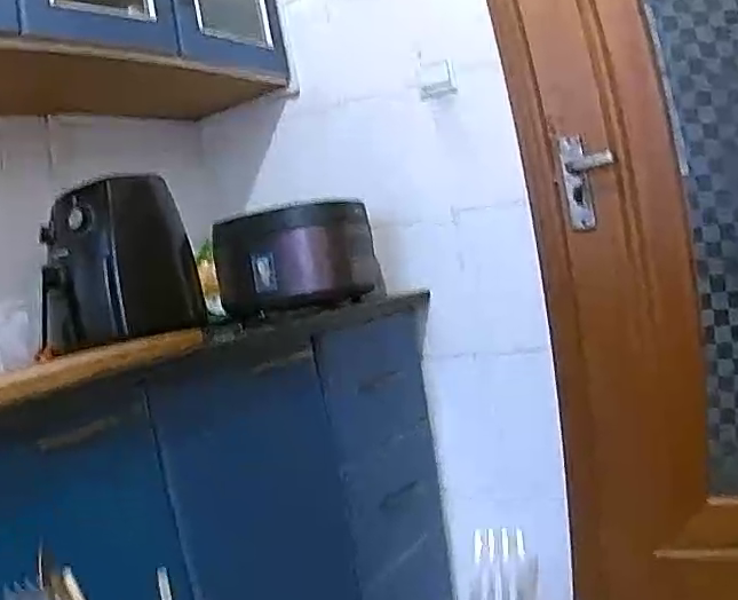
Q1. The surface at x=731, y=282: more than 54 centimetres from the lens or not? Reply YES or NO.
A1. YES

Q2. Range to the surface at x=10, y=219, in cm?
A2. 122.7

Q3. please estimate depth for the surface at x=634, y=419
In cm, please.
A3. 128.6

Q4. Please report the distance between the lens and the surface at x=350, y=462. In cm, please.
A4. 121.7

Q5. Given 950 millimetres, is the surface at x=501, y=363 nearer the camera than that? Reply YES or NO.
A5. NO

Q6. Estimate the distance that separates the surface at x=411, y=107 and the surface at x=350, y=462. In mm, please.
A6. 757

